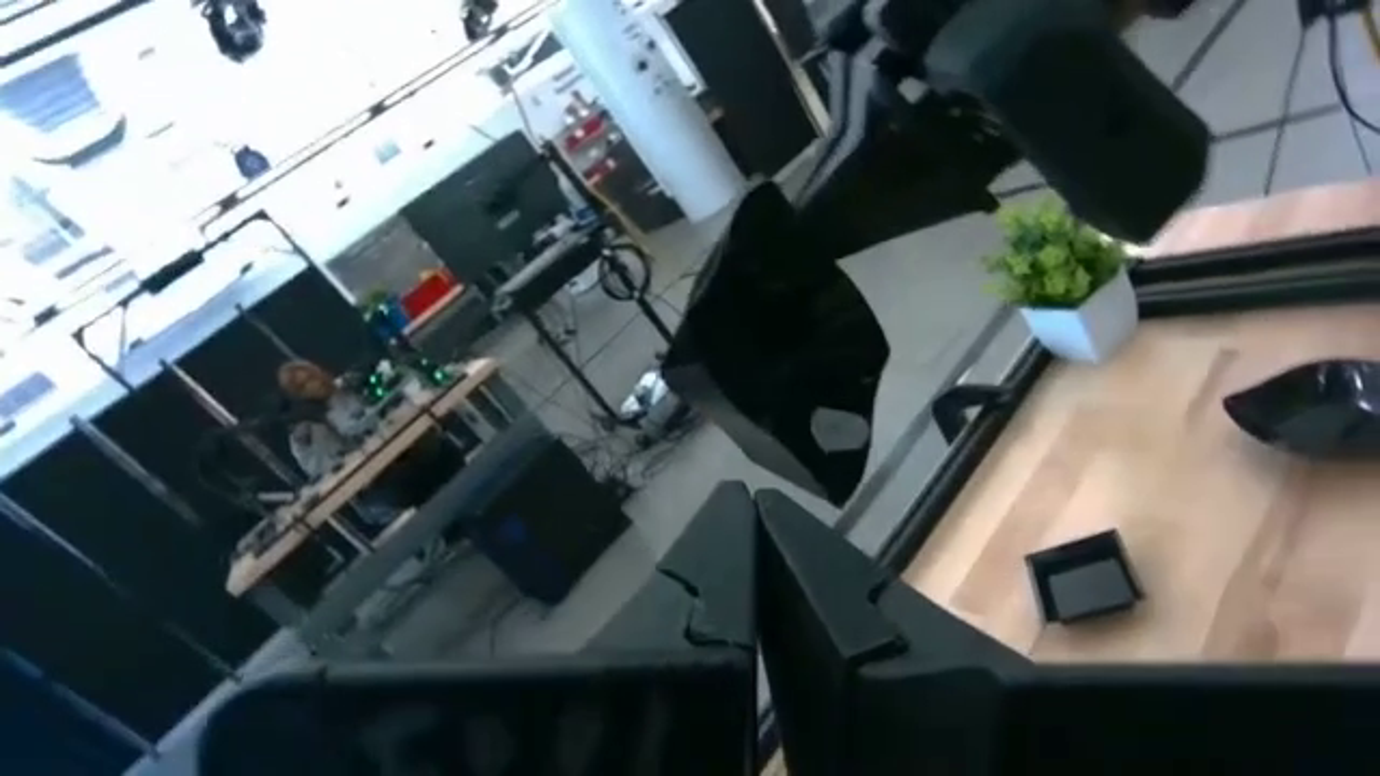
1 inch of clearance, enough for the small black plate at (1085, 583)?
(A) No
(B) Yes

(A)

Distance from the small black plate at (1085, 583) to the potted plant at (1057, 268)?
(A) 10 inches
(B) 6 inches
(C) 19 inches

(A)

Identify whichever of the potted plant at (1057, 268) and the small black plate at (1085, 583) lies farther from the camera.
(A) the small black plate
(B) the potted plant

(B)

